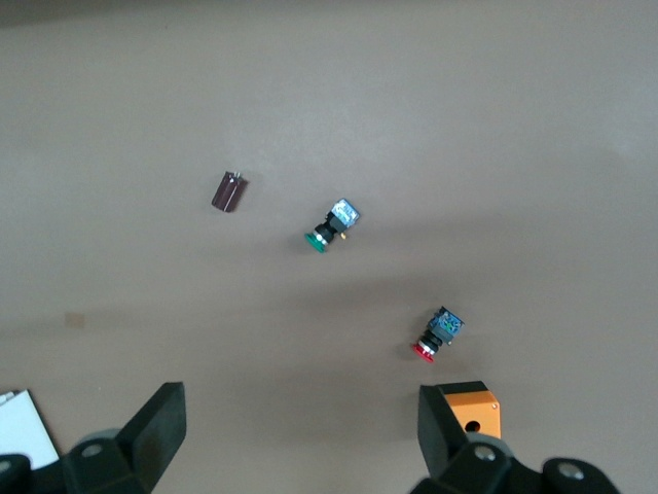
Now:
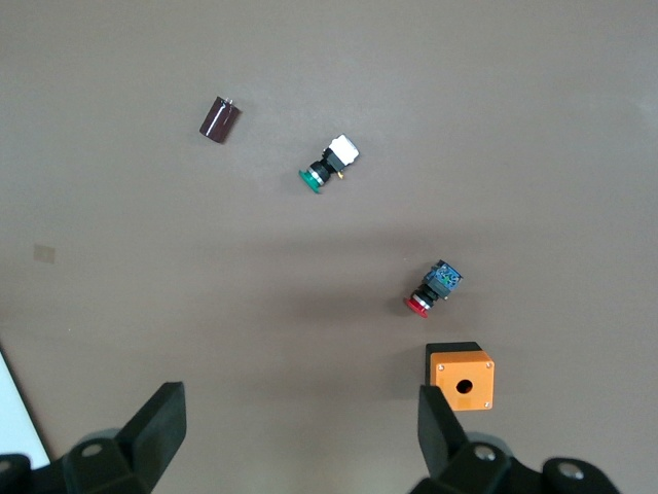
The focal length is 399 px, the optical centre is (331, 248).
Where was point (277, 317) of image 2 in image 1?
[291, 368]
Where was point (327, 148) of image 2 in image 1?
[329, 212]
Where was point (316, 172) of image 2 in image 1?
[320, 234]
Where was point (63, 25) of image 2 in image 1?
[85, 116]
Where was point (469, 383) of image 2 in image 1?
[477, 424]
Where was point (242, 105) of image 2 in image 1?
[248, 176]
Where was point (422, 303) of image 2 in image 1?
[426, 348]
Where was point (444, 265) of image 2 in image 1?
[446, 312]
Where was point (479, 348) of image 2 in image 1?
[485, 387]
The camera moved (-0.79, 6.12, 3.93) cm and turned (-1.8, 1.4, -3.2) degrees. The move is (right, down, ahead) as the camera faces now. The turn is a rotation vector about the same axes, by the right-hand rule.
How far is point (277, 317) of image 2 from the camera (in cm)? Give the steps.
In image 1: (291, 368)
Lens distortion: small
With the camera's turn undone = (291, 368) rotated by (1.8, -1.4, 3.2) degrees = (275, 352)
Shift in y = 352 - 317 = 35 px
Pixels from centre = 352 - 248 = 104 px
Depth = (focal length * move down - pixels from centre * move ahead) / shift = (399 * 6.12 - 104 * 3.93) / 35 = (2441.88 - 408.72) / 35 = 2033.16 / 35 = 58.1 cm
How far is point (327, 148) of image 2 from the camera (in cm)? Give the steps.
In image 1: (329, 212)
Lens distortion: small
With the camera's turn undone = (329, 212) rotated by (1.8, -1.4, 3.2) degrees = (322, 199)
Shift in y = 199 - 148 = 51 px
Pixels from centre = 199 - 248 = -49 px
Depth = (focal length * move down - pixels from centre * move ahead) / shift = (399 * 6.12 - (-49) * 3.93) / 51 = (2441.88 - (-192.57)) / 51 = 2634.45 / 51 = 51.7 cm
